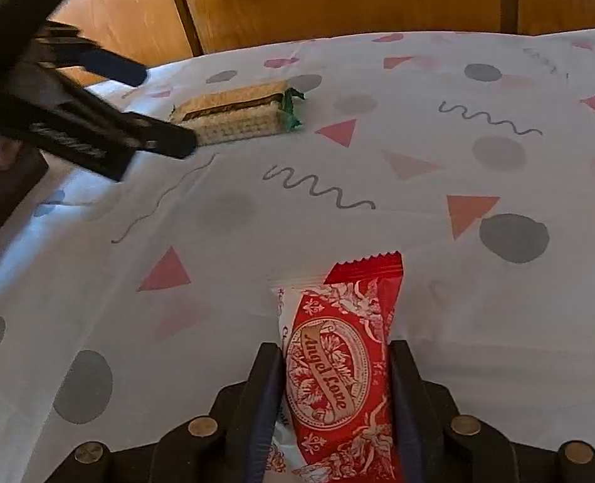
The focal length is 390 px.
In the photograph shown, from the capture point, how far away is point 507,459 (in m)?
0.059

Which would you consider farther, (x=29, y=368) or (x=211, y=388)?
(x=29, y=368)

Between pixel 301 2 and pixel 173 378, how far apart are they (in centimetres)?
41.5

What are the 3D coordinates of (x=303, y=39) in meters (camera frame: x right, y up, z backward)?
(0.003, 0.243, -0.418)

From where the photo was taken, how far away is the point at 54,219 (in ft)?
0.781

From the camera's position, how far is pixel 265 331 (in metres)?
0.139

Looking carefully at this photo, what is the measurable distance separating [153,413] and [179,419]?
11mm

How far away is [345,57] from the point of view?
31.4 cm

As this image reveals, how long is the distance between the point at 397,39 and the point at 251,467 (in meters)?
0.374

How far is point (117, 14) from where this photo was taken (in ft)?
1.481

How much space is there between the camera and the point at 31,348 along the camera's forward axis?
0.516 feet

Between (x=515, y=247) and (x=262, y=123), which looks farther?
(x=262, y=123)

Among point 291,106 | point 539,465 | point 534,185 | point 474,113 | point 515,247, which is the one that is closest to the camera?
point 539,465

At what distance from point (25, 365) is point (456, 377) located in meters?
0.192

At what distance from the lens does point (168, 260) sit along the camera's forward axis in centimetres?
17.9

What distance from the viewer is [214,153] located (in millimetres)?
242

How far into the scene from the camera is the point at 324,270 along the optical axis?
0.154 meters

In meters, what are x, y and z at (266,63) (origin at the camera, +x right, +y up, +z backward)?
(-0.033, 0.172, -0.346)

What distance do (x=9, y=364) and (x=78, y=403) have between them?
64 mm

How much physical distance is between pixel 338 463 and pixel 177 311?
93mm

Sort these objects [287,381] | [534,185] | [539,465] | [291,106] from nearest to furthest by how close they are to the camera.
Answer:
[539,465], [287,381], [534,185], [291,106]

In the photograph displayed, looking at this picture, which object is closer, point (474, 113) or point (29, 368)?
point (29, 368)

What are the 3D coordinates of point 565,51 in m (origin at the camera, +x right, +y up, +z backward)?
(0.249, 0.185, -0.266)
